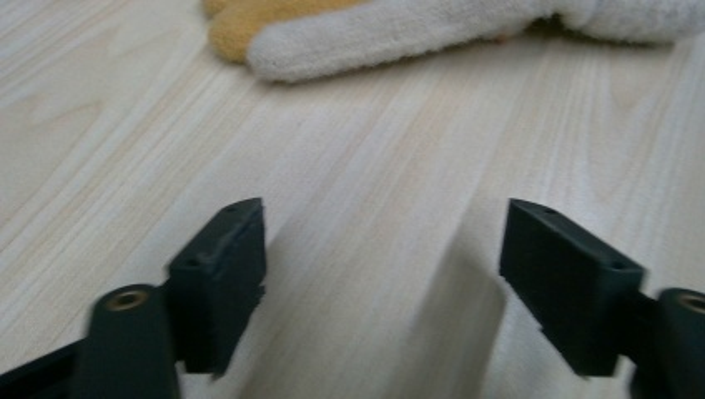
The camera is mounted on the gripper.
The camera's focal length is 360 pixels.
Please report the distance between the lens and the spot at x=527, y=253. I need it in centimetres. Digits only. 8.2
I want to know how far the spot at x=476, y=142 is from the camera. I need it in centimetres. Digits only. 12.9
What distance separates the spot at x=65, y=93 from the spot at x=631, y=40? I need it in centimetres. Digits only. 22.3
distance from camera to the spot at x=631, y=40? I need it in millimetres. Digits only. 150
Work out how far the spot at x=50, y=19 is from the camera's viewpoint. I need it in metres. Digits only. 0.143
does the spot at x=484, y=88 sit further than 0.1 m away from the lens yes
